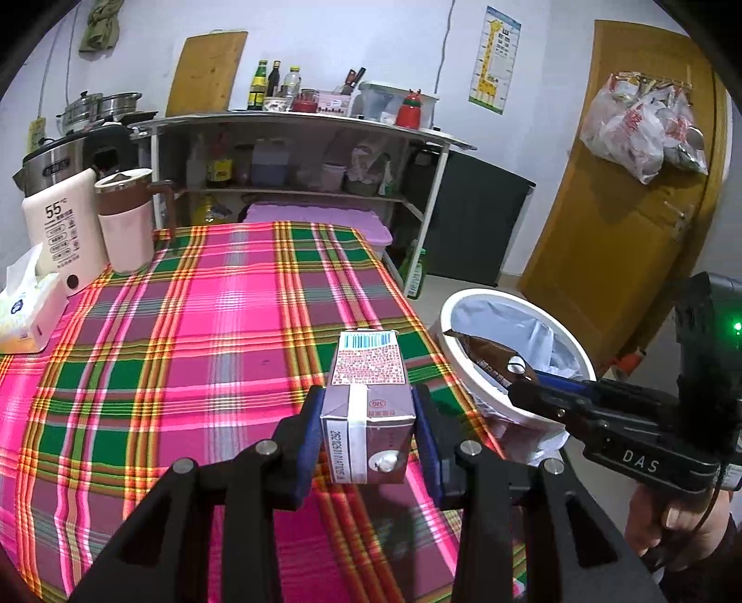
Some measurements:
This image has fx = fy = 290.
Operator: From where this photo was taken, how far away is the white bin @ (529, 436)?
(A) 253 mm
(B) 532 mm
Robot: A
Operator: How broad is the purple milk carton @ (367, 415)?
(A) 108 mm
(B) 61 mm
(C) 35 mm
Robot: C
Operator: What's the camera depth reading for the purple milk carton @ (367, 415)?
(A) 67 mm
(B) 102 mm
(C) 155 mm
Robot: B
